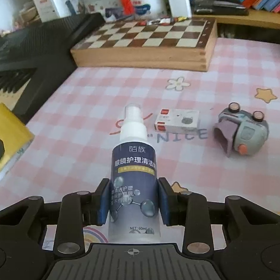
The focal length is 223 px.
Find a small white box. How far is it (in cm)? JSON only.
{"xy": [176, 120], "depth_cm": 27.5}
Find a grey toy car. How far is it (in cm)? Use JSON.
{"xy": [242, 134], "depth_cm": 21.2}
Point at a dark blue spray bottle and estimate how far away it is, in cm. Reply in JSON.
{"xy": [133, 170], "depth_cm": 12.0}
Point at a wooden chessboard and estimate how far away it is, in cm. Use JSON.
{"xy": [148, 43], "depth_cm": 37.1}
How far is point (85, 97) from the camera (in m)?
0.384
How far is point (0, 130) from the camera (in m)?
0.143
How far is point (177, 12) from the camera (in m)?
0.428
